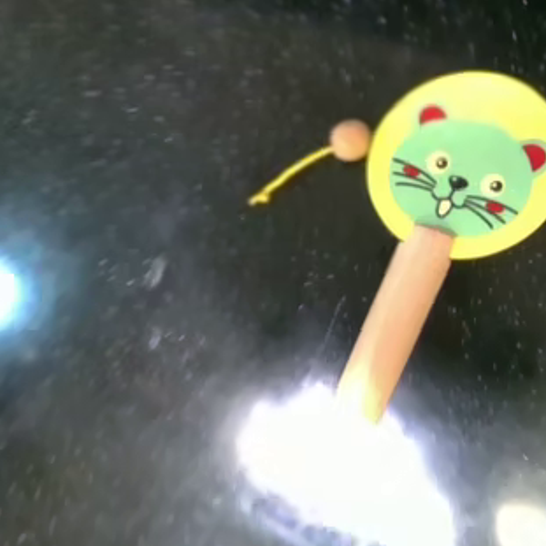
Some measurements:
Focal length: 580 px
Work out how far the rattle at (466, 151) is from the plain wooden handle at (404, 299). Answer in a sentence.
The direct distance between the rattle at (466, 151) and the plain wooden handle at (404, 299) works out to 0.042 metres.
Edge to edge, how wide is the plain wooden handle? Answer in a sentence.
To grasp the plain wooden handle, the gripper must open about 0.014 metres.
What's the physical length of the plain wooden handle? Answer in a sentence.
From one end to the other, the plain wooden handle is roughly 0.054 metres.
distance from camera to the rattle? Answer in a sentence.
Looking through the camera, the rattle is about 0.152 metres away.
